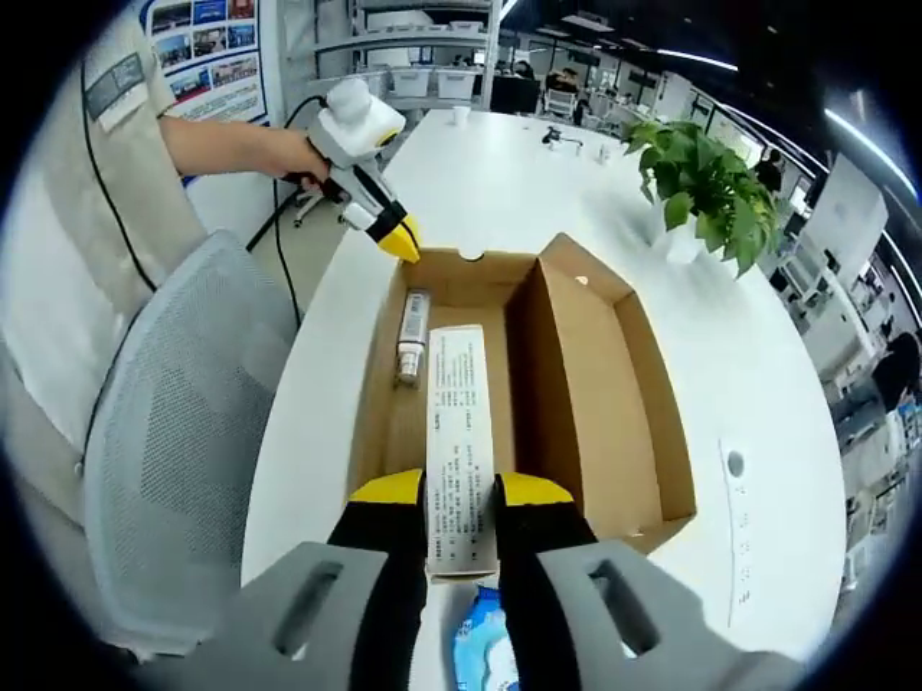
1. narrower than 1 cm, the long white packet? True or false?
False
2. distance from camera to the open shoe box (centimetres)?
About 28.3 cm
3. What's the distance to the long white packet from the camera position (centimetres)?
About 11.1 cm
